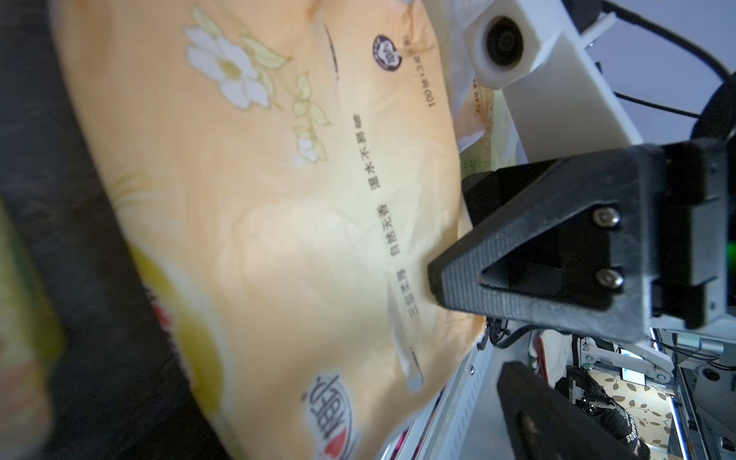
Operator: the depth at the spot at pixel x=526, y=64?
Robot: 9.7cm.
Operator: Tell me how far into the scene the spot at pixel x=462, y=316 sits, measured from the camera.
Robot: 10.3cm.
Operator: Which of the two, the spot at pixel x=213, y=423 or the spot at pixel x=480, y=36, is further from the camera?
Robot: The spot at pixel x=480, y=36.
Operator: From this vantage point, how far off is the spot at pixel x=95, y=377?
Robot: 7.0cm.
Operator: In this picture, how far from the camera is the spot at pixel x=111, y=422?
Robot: 7.3cm.
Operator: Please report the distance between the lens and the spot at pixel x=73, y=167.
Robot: 6.7cm.
